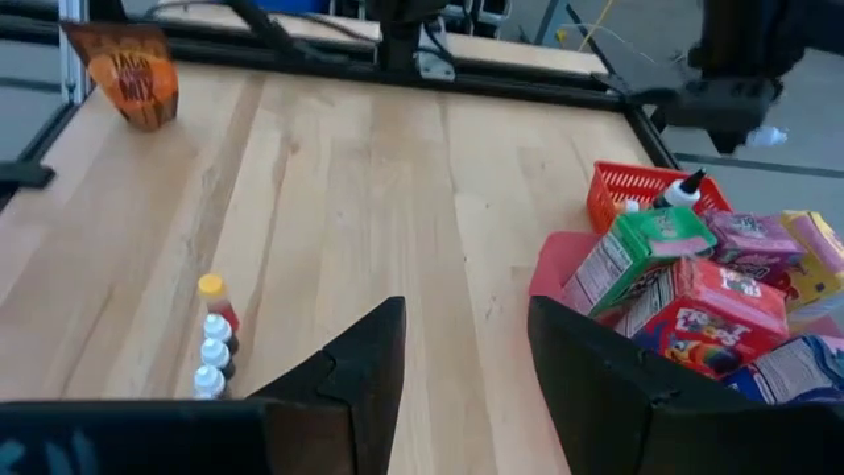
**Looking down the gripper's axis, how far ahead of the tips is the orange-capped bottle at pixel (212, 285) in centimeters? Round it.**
I'd say 17 cm.

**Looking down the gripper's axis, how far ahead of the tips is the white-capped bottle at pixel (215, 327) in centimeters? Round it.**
I'd say 16 cm.

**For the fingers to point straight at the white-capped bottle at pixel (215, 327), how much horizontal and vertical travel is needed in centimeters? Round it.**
16 cm left and 11 cm down, roughly.

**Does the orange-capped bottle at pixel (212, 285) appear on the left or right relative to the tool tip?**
Easy: left.

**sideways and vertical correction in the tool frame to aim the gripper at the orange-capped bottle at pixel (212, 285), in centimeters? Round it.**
It's 16 cm left and 8 cm down.

